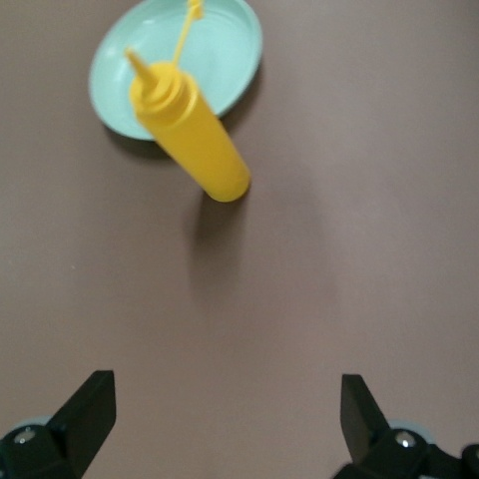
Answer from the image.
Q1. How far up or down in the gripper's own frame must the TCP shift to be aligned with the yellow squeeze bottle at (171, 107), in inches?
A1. up by 5.3 in

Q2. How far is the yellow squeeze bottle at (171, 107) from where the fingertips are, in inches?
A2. 6.7 in

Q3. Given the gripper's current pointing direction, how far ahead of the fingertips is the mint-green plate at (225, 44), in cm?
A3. 29.2 cm

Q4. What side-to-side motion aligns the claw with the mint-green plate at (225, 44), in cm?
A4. left by 2.2 cm

